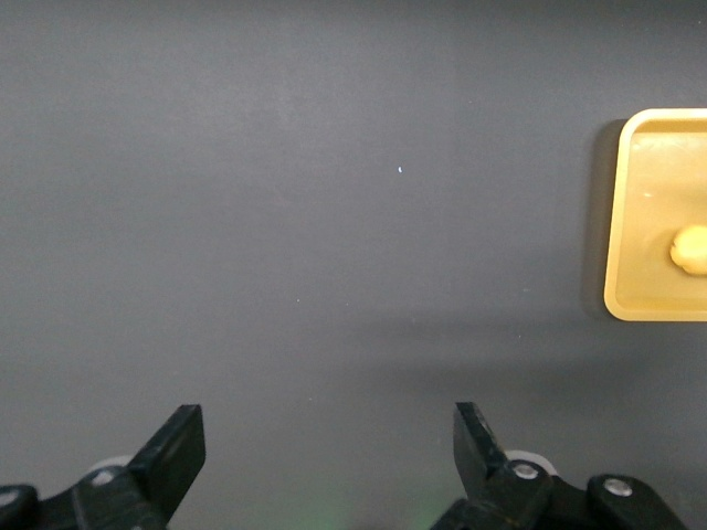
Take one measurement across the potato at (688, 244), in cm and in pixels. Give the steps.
True size ≈ 5.9 cm
Edge pixels: (688, 228), (688, 273)
Size in the image = 273 - 228 = 45 px
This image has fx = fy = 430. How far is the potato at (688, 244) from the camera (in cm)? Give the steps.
Depth = focal length × true size / size in the image = 430 × 5.9 / 45 = 56.4 cm
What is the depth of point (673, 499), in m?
0.620
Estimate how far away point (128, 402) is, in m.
0.617
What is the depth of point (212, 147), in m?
0.554
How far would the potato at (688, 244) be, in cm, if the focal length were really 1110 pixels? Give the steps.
Depth = focal length × true size / size in the image = 1110 × 5.9 / 45 = 145.5 cm
